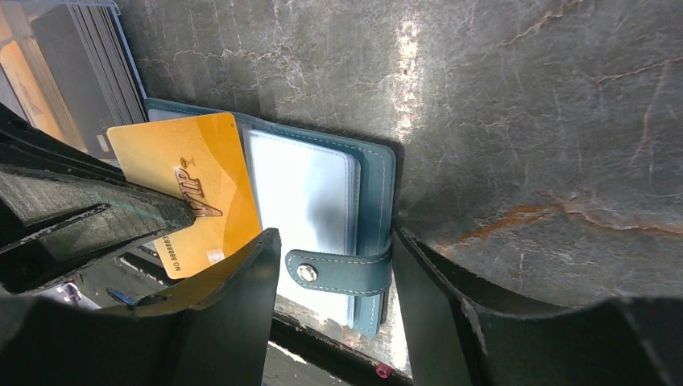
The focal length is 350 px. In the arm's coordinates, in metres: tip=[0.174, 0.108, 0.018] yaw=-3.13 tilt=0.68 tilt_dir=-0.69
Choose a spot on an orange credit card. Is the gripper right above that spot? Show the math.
Orange credit card: pixel (179, 154)
Going straight down, the gripper lands at: (343, 228)
Gap right in the picture ≈ -0.071 m
Gap up in the picture ≈ 0.029 m
Picture right, in the arm's axes = (cos(yaw), sin(yaw)) = (cos(-3.13), sin(-3.13)) = (-1.000, -0.012)
Picture up, in the arm's axes = (-sin(yaw), cos(yaw)) = (0.012, -1.000)
Move = gap right * picture right + gap up * picture up = -0.071 * (-1.000, -0.012) + 0.029 * (0.012, -1.000) = (0.071, -0.028) m
Goal = tip + move = (0.174, 0.108) + (0.071, -0.028) = (0.245, 0.080) m
Length of the move = sqrt(0.071^2 + (-0.028)^2) = 0.076 m
Lined up (within 0.02 m)? 0.076 >= 0.02, so no
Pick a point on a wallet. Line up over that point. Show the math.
Wallet: pixel (352, 273)
Going straight down, the gripper lands at: (343, 228)
Gap right in the picture ≈ 0.010 m
Gap up in the picture ≈ -0.015 m
Picture right, in the arm's axes = (cos(yaw), sin(yaw)) = (cos(-3.13), sin(-3.13)) = (-1.000, -0.012)
Picture up, in the arm's axes = (-sin(yaw), cos(yaw)) = (0.012, -1.000)
Move = gap right * picture right + gap up * picture up = 0.010 * (-1.000, -0.012) + (-0.015) * (0.012, -1.000) = (-0.010, 0.015) m
Goal = tip + move = (0.174, 0.108) + (-0.010, 0.015) = (0.164, 0.123) m
Length of the move = sqrt((-0.010)^2 + 0.015^2) = 0.018 m
Lined up before the move (within 0.02 m)? 0.018 < 0.02, so yes
